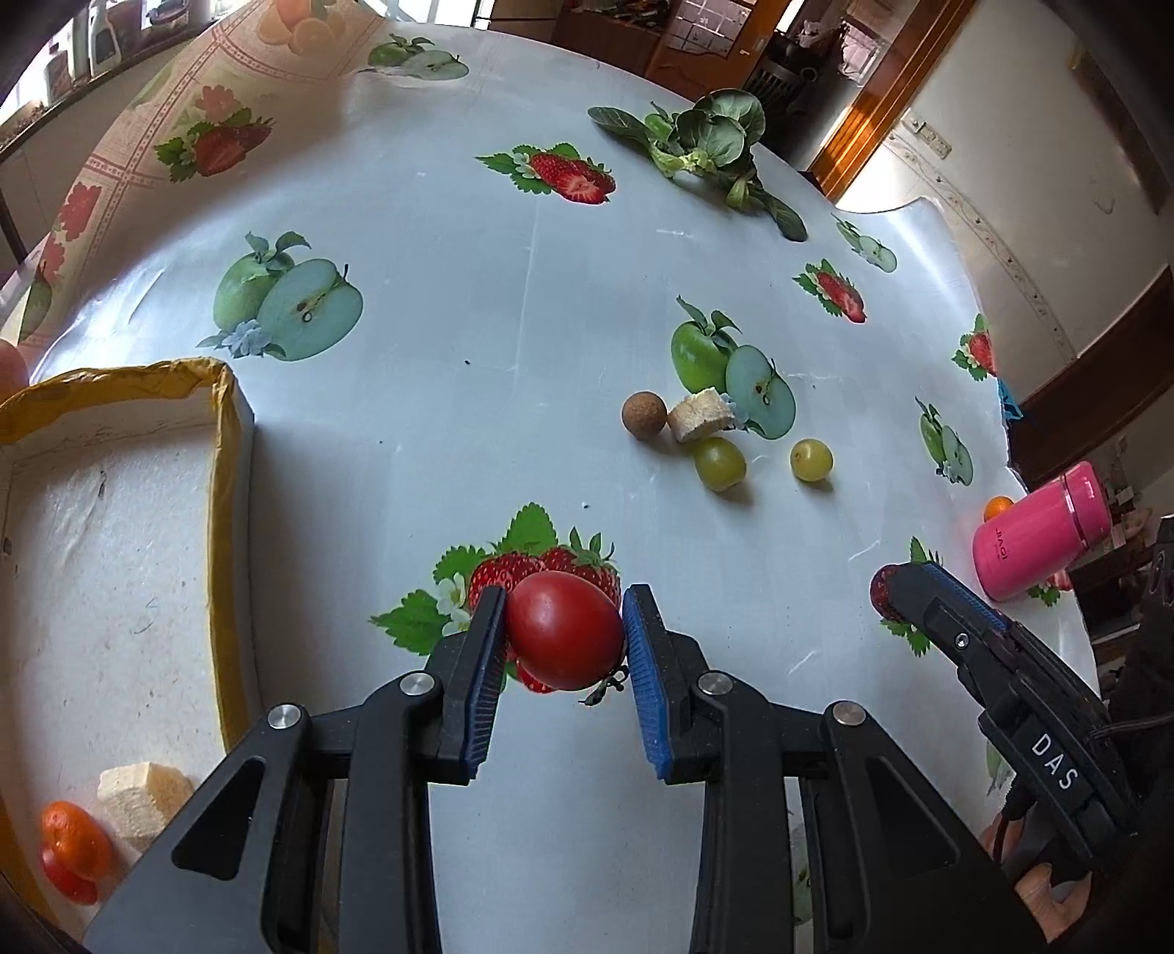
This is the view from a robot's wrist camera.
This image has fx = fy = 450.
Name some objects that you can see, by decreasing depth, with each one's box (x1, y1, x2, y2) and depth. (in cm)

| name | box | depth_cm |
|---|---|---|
| green leafy vegetable | [588, 90, 808, 241] | 30.0 |
| green grape | [790, 438, 833, 482] | 22.4 |
| green grape | [693, 437, 747, 492] | 20.3 |
| brown round ball | [621, 391, 668, 440] | 20.0 |
| beige tofu cube | [668, 387, 734, 443] | 19.9 |
| green leafy vegetable | [495, 503, 558, 556] | 18.3 |
| green leafy vegetable | [371, 589, 448, 655] | 15.5 |

